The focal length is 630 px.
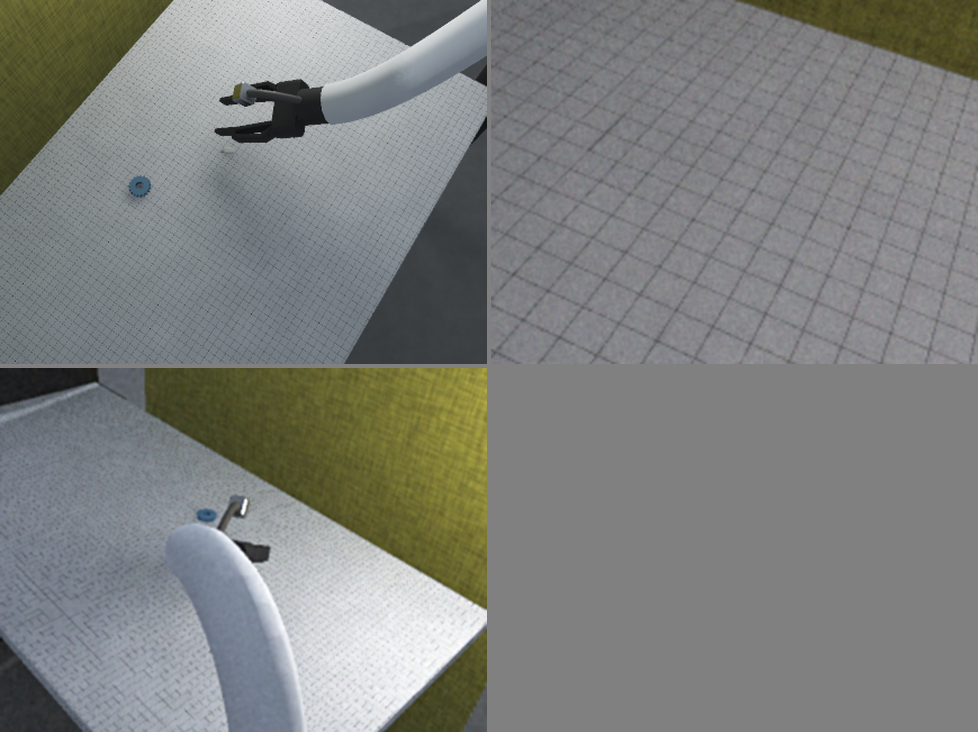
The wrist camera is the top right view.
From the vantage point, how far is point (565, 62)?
29.7 cm

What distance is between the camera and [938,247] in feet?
0.785

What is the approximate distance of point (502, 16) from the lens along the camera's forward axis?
31.9 centimetres

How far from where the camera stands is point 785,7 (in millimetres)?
575

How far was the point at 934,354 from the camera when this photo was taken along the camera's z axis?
20.2 centimetres

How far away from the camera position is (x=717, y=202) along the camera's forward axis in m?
0.241

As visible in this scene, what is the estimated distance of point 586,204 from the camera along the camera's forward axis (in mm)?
231
